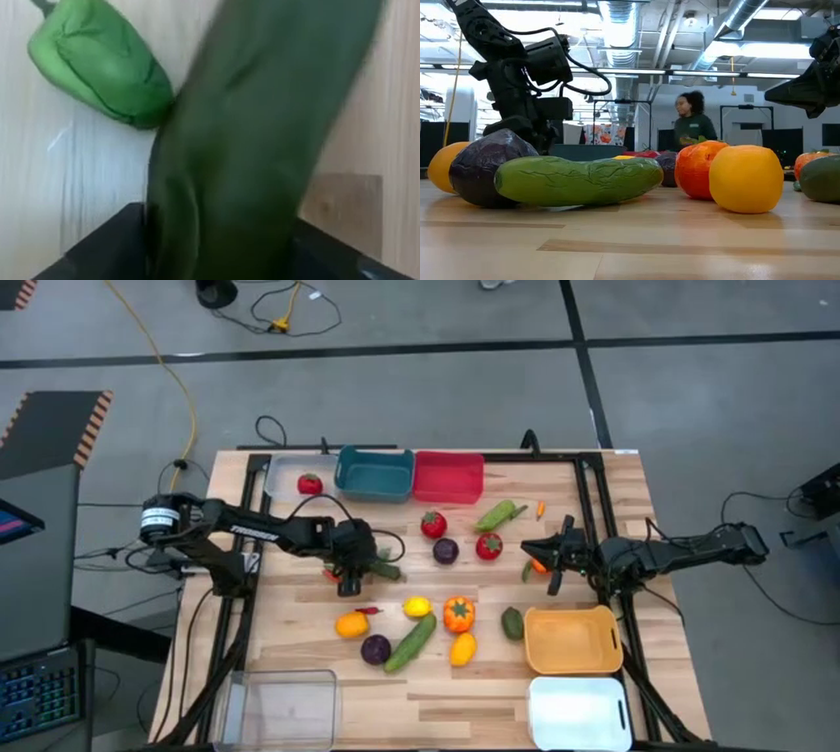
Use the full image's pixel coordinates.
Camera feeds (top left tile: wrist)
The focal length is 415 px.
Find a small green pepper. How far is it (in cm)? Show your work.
Location: (102, 56)
Edges: (44, 19), (172, 101)
Apparent size = √((172 − 44)² + (101 − 19)²) = 152 px
Actual size ≈ 3.7 cm
Depth = focal length × actual size ÷ apparent size = 415 × 3.7 ÷ 152 = 10.1 cm
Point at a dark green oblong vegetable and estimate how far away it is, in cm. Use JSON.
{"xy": [263, 161], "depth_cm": 8.8}
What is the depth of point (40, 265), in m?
0.114
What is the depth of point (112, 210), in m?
0.114
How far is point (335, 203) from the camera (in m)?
0.112
